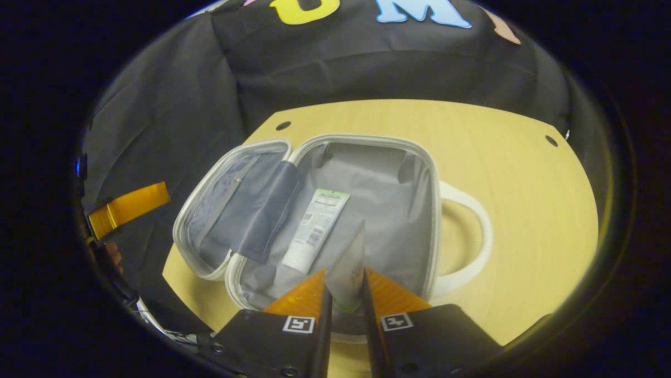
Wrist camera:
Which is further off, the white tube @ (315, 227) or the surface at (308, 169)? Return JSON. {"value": "surface at (308, 169)"}
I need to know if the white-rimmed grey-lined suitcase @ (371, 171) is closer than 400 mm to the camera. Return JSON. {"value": true}
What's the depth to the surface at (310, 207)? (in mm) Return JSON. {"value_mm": 277}
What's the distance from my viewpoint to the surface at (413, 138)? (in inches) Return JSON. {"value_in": 15}
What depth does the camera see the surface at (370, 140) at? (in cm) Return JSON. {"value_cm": 29}
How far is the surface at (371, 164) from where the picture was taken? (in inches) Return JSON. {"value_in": 12}
